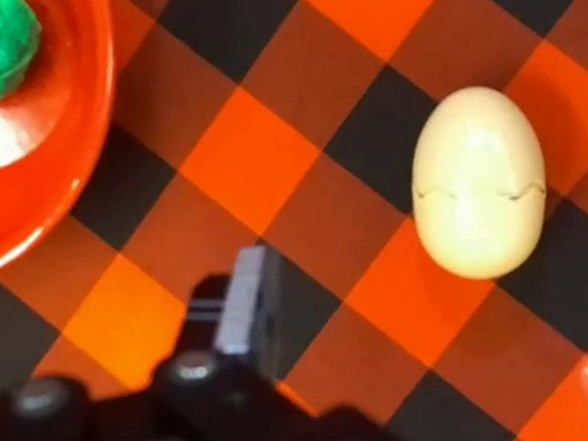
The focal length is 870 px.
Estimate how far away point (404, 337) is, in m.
0.337
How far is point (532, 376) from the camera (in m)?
0.331
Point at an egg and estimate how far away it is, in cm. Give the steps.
Location: (480, 166)
Edges: (478, 88), (478, 278)
Size in pixels = 278 - 88 = 190 px
True size ~ 6.4 cm
Depth = focal length * true size / size in pixels = 870 * 6.4 / 190 = 29.3 cm
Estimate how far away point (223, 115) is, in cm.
33.7
